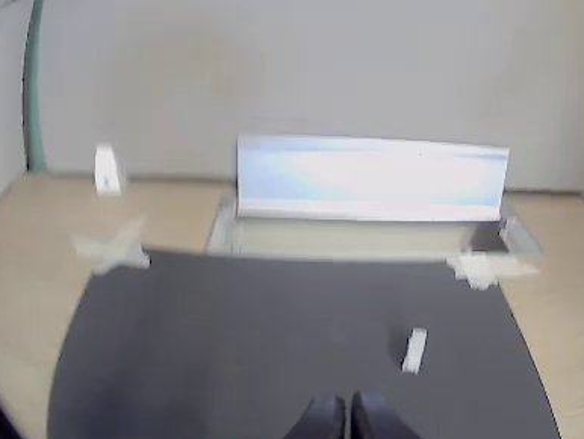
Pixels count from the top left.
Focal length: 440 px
Question: Which object, pixel (x=536, y=377) or pixel (x=383, y=133), has more distance to the camera?
Answer: Pixel (x=383, y=133)

Question: Which object, pixel (x=273, y=392) or pixel (x=136, y=44), has more distance to the camera?
Answer: Pixel (x=136, y=44)

Question: Camera-to-pixel (x=226, y=59) range?
Answer: About 433 mm

Question: Please report the distance between the lens and pixel (x=583, y=147).
Answer: About 456 mm

Question: dist pixel (x=583, y=147) to pixel (x=536, y=377)?
Answer: About 360 mm

Question: distance from camera to pixel (x=132, y=20)?
Answer: About 407 mm

